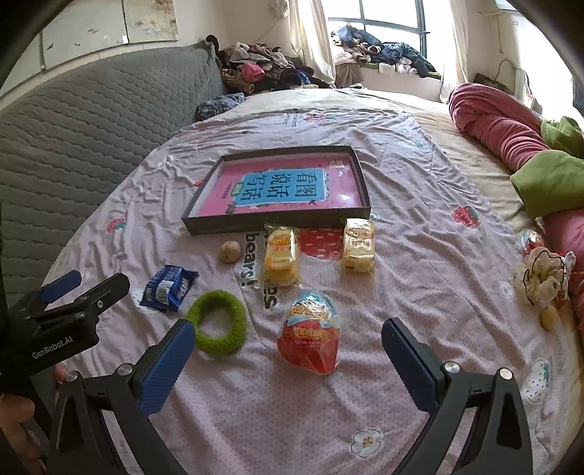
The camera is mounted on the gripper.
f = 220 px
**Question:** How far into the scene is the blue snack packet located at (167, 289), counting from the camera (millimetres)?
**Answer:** 253 millimetres

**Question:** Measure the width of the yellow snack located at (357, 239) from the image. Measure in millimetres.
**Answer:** 38 millimetres

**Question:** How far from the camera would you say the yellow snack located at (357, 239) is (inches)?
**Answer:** 10.5 inches

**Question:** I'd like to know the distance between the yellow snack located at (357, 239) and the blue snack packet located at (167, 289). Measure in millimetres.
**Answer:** 248 millimetres

